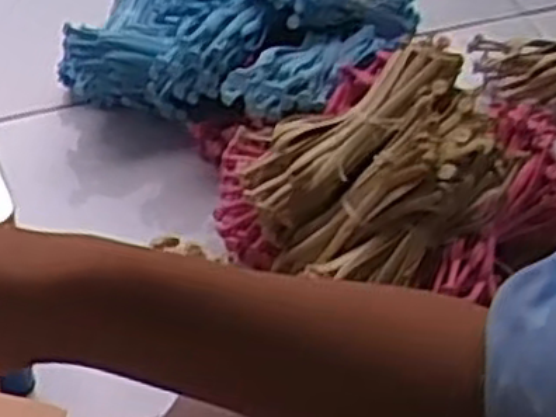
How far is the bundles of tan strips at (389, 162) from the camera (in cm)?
81.0
